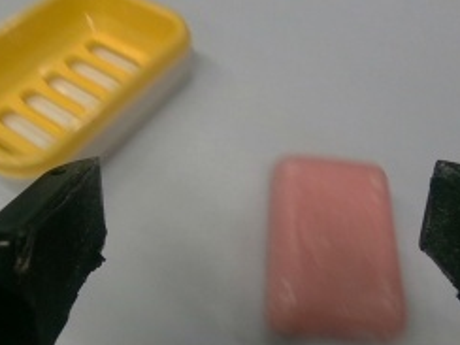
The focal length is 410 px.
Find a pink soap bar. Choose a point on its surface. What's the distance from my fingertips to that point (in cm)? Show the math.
Where the fingertips would meet: pixel (254, 187), depth ≈ 11.2 cm
Pink soap bar: pixel (336, 244), depth ≈ 16.3 cm
Ahead = object depth - fingertip depth = 16.3 - 11.2 = 5.1 cm
Right of the fingertips ≈ 3.7 cm
Down from the fingertips ≈ 2.6 cm
Total distance = sqrt(ahead^2 + right^2 + down^2) = sqrt(5.1^2 + 3.7^2 + 2.6^2) = 6.8 cm
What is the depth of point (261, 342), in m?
0.17
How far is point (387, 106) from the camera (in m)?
0.25
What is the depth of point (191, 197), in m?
0.21
